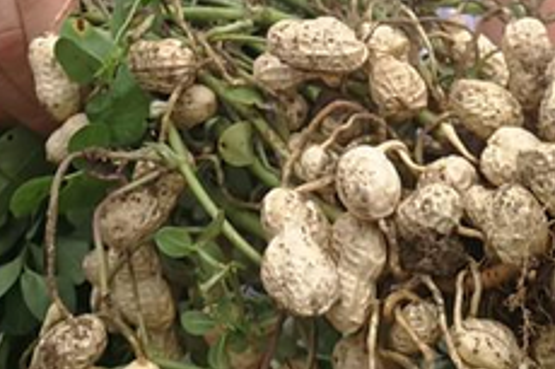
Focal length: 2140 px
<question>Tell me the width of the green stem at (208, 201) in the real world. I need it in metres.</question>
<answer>About 0.005 meters, judging by the image.</answer>
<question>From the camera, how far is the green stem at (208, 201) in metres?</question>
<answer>Around 0.727 meters.</answer>
